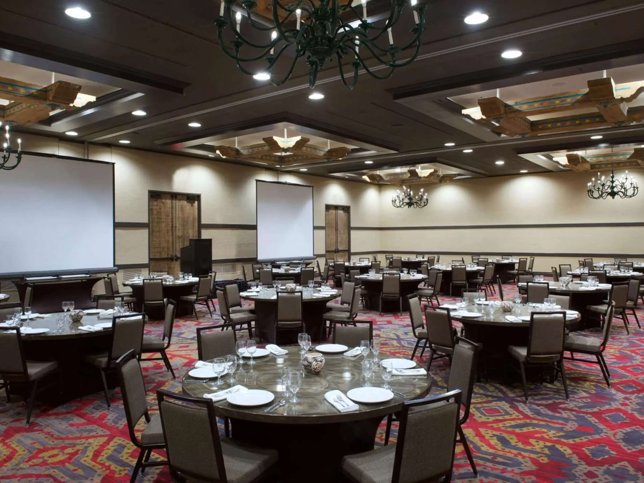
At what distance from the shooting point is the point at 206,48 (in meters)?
5.38

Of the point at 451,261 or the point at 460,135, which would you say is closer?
the point at 460,135

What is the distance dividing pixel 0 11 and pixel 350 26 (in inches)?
145

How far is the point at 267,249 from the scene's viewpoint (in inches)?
552

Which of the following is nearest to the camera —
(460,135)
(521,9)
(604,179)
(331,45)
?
(331,45)

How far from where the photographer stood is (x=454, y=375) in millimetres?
3281

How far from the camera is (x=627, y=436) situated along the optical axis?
3.78 meters

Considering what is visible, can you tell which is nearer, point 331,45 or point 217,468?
point 217,468

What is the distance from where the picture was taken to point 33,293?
850 centimetres

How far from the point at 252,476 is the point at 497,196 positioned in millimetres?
16492

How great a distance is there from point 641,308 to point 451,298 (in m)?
3.86

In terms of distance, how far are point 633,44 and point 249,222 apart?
10541 mm

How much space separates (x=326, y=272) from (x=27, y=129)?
23.5ft

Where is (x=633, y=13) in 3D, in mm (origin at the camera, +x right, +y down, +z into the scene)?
(2970, -2174, 4541)

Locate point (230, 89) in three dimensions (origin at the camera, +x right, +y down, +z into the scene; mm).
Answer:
(-1328, -2213, 6868)

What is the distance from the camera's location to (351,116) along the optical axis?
8482mm

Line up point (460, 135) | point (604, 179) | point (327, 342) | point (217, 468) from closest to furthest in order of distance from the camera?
1. point (217, 468)
2. point (327, 342)
3. point (460, 135)
4. point (604, 179)

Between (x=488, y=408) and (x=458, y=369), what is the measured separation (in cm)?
150

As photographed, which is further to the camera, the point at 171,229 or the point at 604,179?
the point at 604,179

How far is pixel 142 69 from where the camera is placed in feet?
20.0

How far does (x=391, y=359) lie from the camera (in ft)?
11.3

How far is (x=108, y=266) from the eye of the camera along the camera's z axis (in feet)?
34.9

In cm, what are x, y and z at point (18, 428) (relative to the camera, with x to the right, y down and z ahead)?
(-256, 158, 397)
